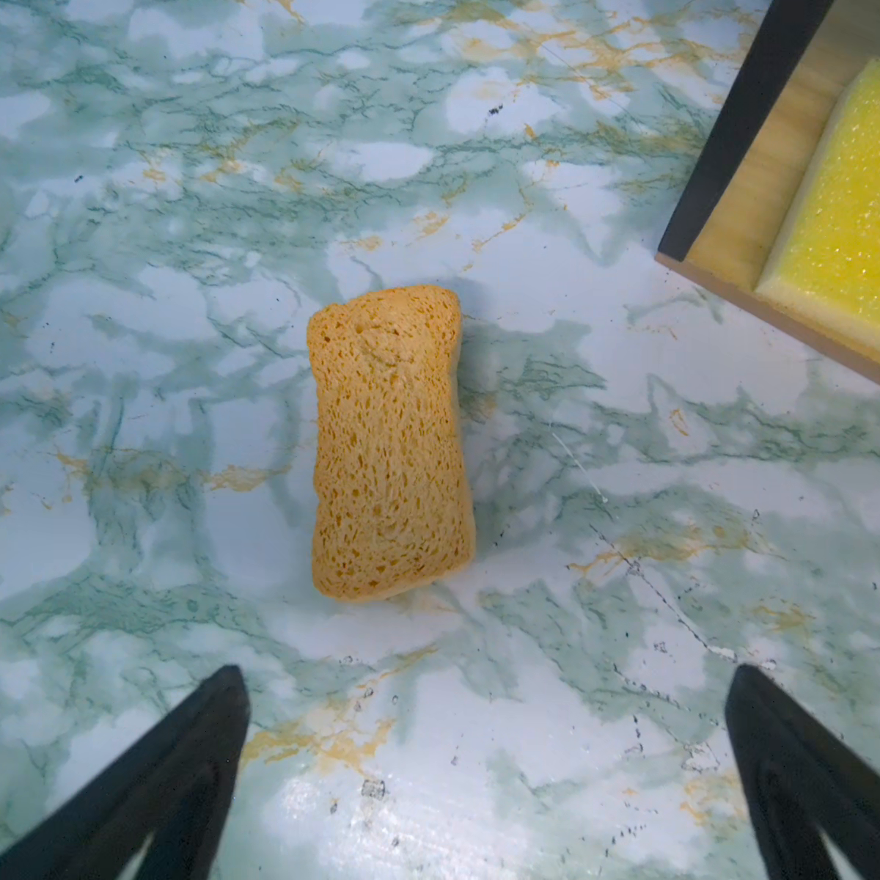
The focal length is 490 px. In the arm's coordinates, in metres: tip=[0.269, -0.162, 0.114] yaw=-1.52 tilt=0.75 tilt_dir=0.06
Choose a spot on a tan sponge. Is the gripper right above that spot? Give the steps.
Tan sponge: pixel (396, 533)
Spot straight below the gripper: (482, 625)
Gap right in the image ≈ -0.030 m
Gap up in the image ≈ 0.033 m
Image right, in the arm's axes = (cos(yaw), sin(yaw)) = (cos(-1.52), sin(-1.52)) = (0.051, -0.999)
Image up, in the arm's axes = (-sin(yaw), cos(yaw)) = (0.999, 0.051)
Move = gap right × image right + gap up × image up = -0.030 × (0.051, -0.999) + 0.033 × (0.999, 0.051) = (0.031, 0.032) m
Target = tip + move = (0.269, -0.162) + (0.031, 0.032) = (0.300, -0.130) m
Distance to move = √(0.031² + 0.032²) = 0.045 m
Lined up (within 0.02 m)? 0.045 ≥ 0.02, so no
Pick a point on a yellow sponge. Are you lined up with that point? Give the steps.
Yellow sponge: pixel (875, 264)
Spot straight below the gripper: (482, 625)
Gap right in the image ≈ 0.155 m
Gap up in the image ≈ 0.127 m
Image right, in the arm's axes = (cos(yaw), sin(yaw)) = (cos(-1.52), sin(-1.52)) = (0.051, -0.999)
Image up, in the arm's axes = (-sin(yaw), cos(yaw)) = (0.999, 0.051)
Move = gap right × image right + gap up × image up = 0.155 × (0.051, -0.999) + 0.127 × (0.999, 0.051) = (0.135, -0.148) m
Target = tip + move = (0.269, -0.162) + (0.135, -0.148) = (0.404, -0.310) m
Distance to move = √(0.135² + (-0.148)²) = 0.200 m
Lined up (within 0.02 m)? 0.200 ≥ 0.02, so no
